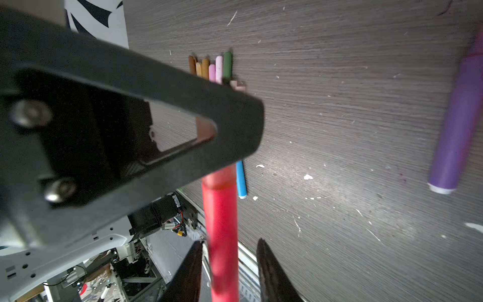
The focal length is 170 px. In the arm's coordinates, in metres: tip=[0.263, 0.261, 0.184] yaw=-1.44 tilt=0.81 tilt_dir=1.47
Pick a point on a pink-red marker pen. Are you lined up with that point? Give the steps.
Pink-red marker pen: at (222, 229)
Going straight down, the gripper lands at: (229, 249)
Error right in the image ≈ 0.008 m (as if seen from straight overhead; perspective puts the point's pixel left of the landing spot)
Error up in the image ≈ 0.024 m
Image right, in the arm's axes = (cos(yaw), sin(yaw)) = (cos(-1.44), sin(-1.44)) = (0.130, -0.991)
Image up, in the arm's axes = (-sin(yaw), cos(yaw)) = (0.991, 0.130)
Move = error right × image right + error up × image up = 0.008 × (0.130, -0.991) + 0.024 × (0.991, 0.130) = (0.025, -0.005) m
Target = tip + move = (0.263, 0.261) + (0.025, -0.005) = (0.288, 0.256) m
Length of the move = √(0.025² + (-0.005)²) = 0.025 m
Lined up (within 0.02 m)? 0.025 ≥ 0.02, so no
